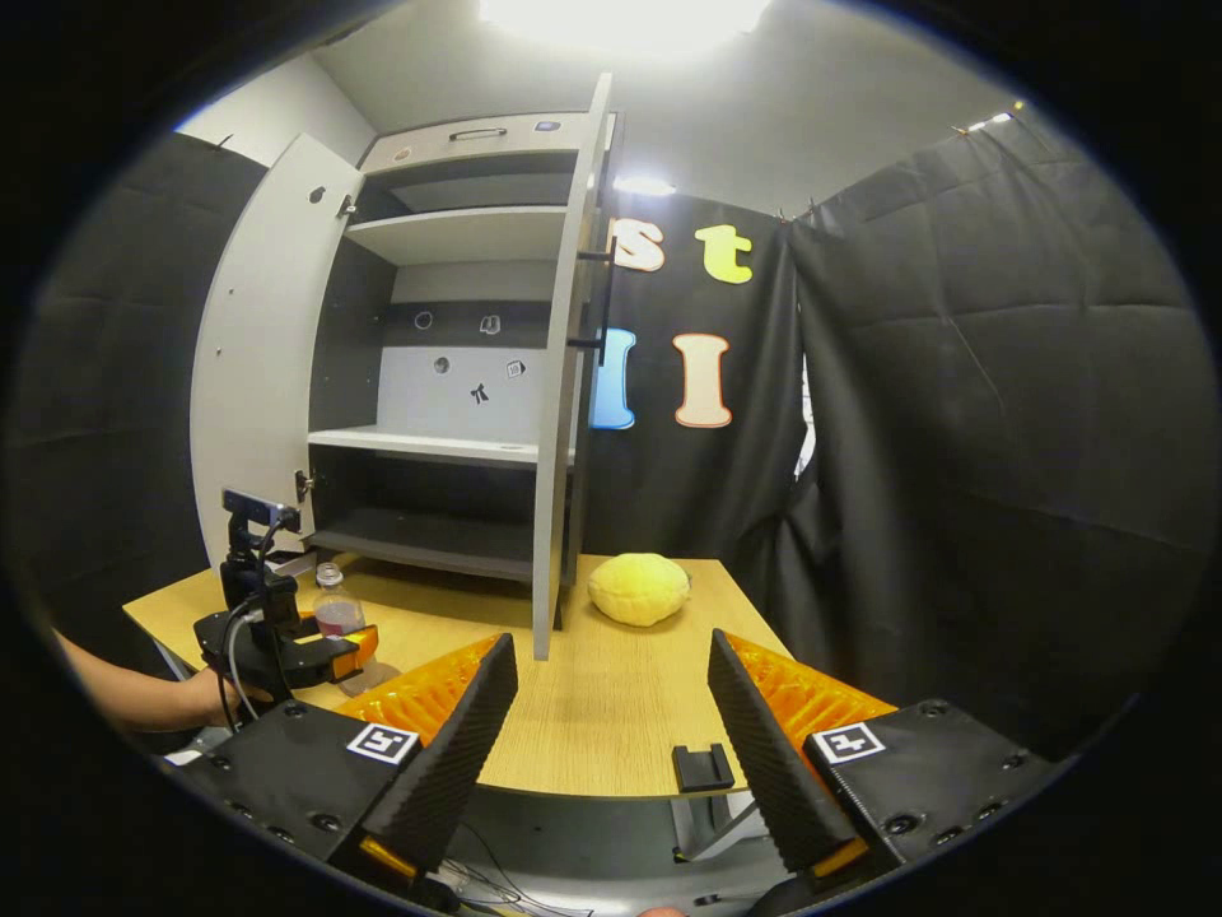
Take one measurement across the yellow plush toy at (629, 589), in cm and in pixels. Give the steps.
True size ≈ 18.8 cm
Edge pixels: (588, 589), (689, 589)
Size in the image = 689 − 588 = 101 px
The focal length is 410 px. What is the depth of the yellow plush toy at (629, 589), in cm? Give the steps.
Depth = focal length × true size / size in the image = 410 × 18.8 / 101 = 76.3 cm
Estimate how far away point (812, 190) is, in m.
0.968
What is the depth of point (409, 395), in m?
0.781
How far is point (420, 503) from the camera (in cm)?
87.5
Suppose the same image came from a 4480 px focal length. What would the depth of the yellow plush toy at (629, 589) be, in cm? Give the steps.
Depth = focal length × true size / size in the image = 4480 × 18.8 / 101 = 833.9 cm
